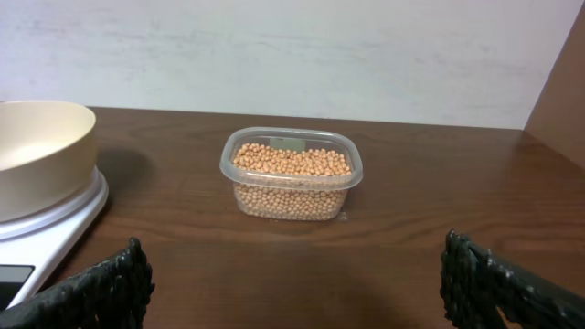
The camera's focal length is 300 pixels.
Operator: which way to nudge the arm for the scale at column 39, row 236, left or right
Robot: left
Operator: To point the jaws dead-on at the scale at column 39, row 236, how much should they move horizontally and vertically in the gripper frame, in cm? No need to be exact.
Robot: 24 left / 11 down
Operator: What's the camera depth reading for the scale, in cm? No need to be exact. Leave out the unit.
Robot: 28
